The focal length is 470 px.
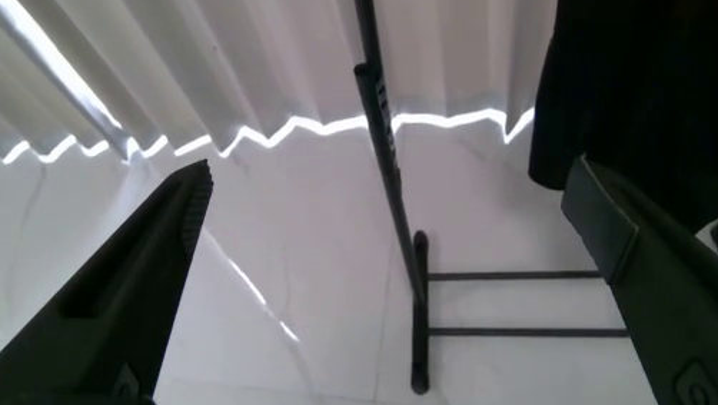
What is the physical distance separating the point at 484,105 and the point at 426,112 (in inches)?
6.98

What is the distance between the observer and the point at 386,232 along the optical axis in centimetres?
129.1

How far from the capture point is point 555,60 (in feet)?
2.158

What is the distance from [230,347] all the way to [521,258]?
0.767 meters

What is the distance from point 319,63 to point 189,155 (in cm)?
57.0

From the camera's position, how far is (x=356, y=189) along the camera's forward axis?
4.556 feet

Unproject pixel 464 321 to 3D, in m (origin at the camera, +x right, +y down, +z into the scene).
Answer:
(0.250, 0.283, 1.125)

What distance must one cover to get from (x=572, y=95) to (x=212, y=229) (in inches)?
41.77

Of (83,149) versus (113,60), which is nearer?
(113,60)

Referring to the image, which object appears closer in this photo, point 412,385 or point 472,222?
point 412,385

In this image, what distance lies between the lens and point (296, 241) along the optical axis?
4.346 feet

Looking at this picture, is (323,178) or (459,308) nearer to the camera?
(459,308)

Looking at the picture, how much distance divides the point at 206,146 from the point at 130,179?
0.277 m

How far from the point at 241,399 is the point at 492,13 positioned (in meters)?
1.136

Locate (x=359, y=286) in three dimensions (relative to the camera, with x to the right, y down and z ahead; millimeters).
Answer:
(0, 218, 1215)

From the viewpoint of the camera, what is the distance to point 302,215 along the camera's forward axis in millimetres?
1369

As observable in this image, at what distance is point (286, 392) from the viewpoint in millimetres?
1097

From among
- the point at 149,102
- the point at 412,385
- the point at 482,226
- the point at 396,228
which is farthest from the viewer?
the point at 149,102

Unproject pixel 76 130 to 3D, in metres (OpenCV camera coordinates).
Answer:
(-1.003, -0.254, 1.611)

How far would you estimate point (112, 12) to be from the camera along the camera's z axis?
1.208m

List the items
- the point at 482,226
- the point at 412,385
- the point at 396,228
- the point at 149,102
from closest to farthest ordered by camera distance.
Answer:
the point at 396,228, the point at 412,385, the point at 482,226, the point at 149,102

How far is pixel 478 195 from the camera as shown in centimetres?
131.0

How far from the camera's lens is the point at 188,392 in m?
1.130
